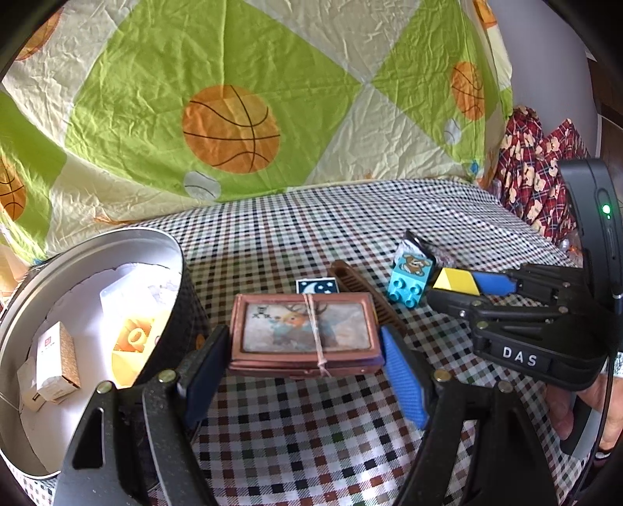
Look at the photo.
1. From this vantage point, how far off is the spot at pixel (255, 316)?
Maybe 112 millimetres.
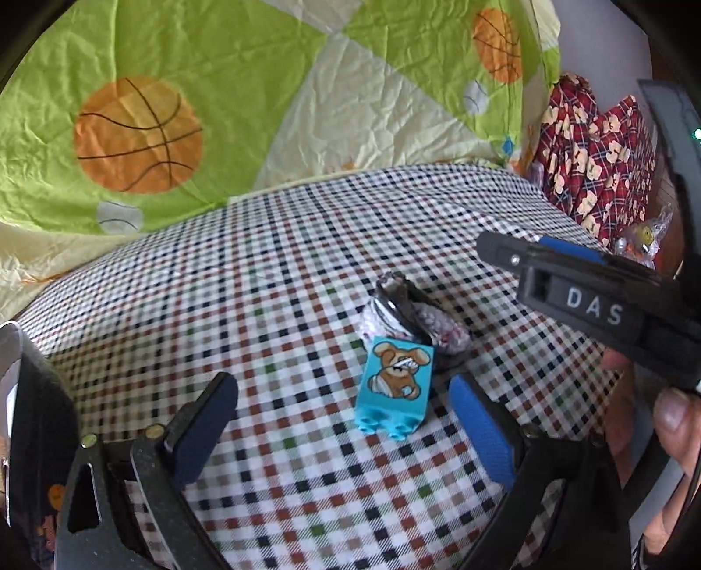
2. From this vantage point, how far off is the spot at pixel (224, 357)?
Maybe 160 millimetres.
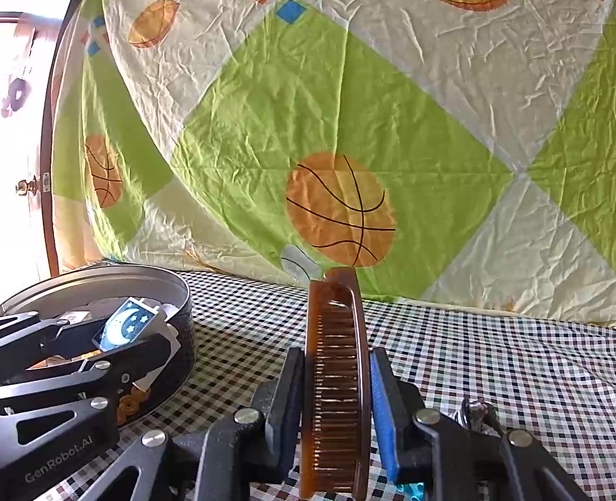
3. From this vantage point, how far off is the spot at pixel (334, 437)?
Maybe 93 millimetres.
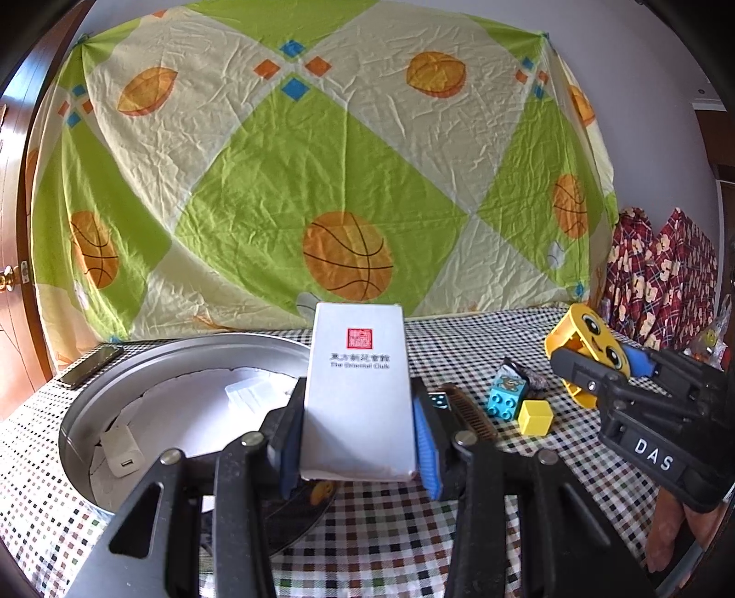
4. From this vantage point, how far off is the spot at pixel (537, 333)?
Maybe 447 millimetres.
